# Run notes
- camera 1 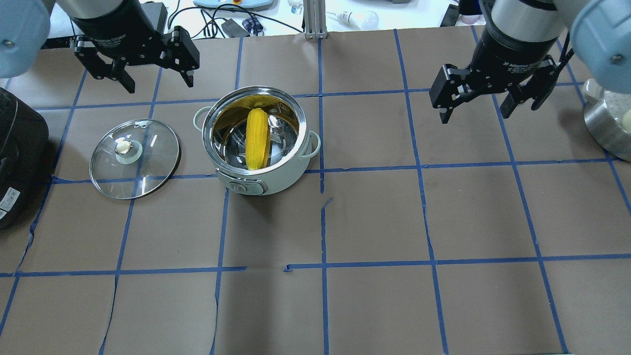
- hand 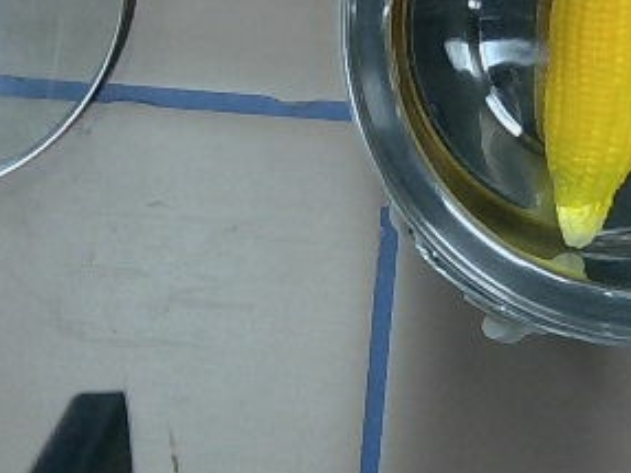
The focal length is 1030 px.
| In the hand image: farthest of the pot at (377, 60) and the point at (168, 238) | the point at (168, 238) |
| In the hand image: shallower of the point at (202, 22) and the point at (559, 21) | the point at (559, 21) |
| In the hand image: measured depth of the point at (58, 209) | 53 centimeters |
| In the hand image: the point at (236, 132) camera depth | 52 centimeters |
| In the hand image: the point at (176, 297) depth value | 53 centimeters |
